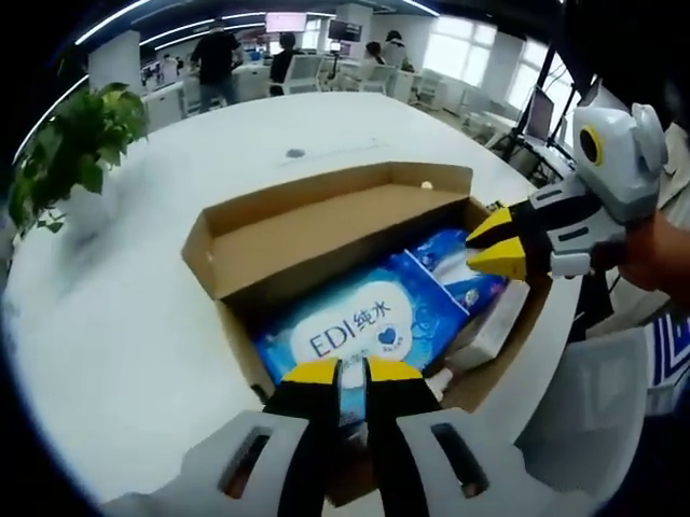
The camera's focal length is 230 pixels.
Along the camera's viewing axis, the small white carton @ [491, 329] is 17 cm out.
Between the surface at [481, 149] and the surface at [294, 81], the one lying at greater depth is the surface at [294, 81].
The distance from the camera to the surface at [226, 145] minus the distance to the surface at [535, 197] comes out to 29 cm.
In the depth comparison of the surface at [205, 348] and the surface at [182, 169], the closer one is the surface at [205, 348].
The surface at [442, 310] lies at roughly 20 cm from the camera.
